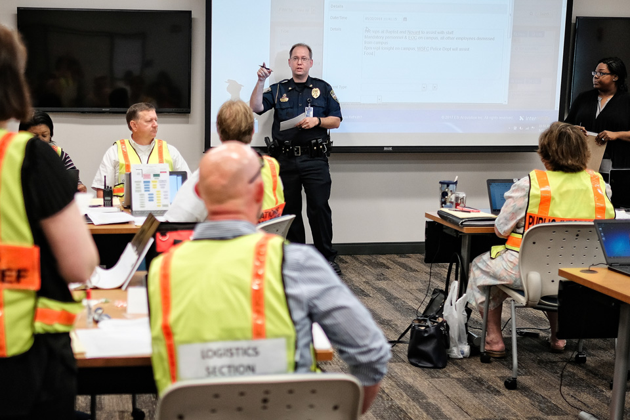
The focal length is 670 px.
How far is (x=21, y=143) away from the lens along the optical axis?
132cm

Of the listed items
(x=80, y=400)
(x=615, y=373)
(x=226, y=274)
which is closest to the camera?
(x=226, y=274)

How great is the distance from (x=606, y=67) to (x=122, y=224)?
4141 millimetres

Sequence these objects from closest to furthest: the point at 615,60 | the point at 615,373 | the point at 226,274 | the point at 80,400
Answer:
1. the point at 226,274
2. the point at 615,373
3. the point at 80,400
4. the point at 615,60

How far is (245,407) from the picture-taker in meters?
1.28

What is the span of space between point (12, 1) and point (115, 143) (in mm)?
1759

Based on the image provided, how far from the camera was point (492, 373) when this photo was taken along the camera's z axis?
354 centimetres

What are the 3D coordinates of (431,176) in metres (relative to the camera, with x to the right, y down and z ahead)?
(1.09, -0.32, 6.22)

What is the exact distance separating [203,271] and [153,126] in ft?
11.5

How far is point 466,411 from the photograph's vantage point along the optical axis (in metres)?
3.06

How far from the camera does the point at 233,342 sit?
4.46ft

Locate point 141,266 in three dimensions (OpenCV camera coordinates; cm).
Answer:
(-63, 21, 244)

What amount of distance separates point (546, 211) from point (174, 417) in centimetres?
259

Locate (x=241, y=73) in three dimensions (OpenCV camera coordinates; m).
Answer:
(-0.62, -1.16, 5.66)

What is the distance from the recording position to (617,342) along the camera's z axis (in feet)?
8.56

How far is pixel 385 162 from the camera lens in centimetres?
611

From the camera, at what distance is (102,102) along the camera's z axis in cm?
555

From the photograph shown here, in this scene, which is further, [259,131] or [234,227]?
[259,131]

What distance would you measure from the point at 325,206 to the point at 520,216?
7.96ft

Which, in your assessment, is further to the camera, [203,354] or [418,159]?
[418,159]

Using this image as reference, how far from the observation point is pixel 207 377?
1352mm

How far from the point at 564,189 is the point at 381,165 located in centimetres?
283

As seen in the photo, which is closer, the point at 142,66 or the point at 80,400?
the point at 80,400
